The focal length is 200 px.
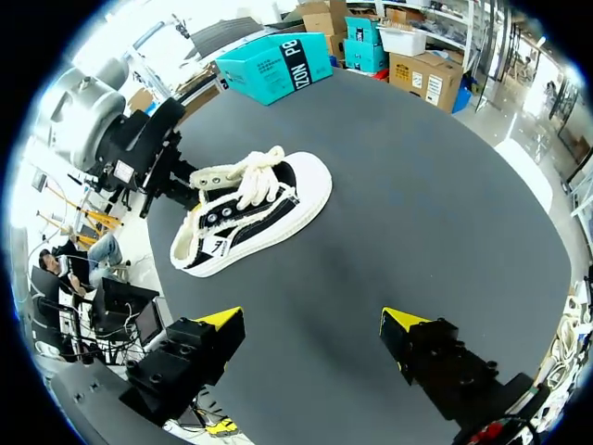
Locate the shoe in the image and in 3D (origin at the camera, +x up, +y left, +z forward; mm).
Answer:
(246, 213), at (26, 73, 216)

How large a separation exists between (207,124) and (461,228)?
66.1cm

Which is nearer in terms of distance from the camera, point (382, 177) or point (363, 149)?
point (382, 177)

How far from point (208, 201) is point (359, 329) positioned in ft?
0.800

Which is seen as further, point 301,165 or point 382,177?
point 382,177

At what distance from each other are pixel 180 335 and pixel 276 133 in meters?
0.385

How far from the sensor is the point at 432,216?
23.2 cm

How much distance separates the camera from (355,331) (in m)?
0.205

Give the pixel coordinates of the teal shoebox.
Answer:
(279, 65)

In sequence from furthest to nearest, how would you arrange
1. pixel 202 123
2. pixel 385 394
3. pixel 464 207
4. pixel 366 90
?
1. pixel 202 123
2. pixel 366 90
3. pixel 464 207
4. pixel 385 394

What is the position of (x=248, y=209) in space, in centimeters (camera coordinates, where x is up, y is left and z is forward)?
(3.1, 6.9, 21.5)

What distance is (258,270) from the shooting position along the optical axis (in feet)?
0.845

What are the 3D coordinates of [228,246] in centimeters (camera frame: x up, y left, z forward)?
(-1.3, 10.0, 22.8)

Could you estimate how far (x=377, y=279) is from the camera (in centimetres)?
22.1

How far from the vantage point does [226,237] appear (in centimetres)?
22.1

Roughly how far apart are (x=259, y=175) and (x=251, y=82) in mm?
352

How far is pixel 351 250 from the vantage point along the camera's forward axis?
241 millimetres

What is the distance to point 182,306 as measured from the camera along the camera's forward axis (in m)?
0.263

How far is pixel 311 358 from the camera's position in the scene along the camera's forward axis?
0.203m
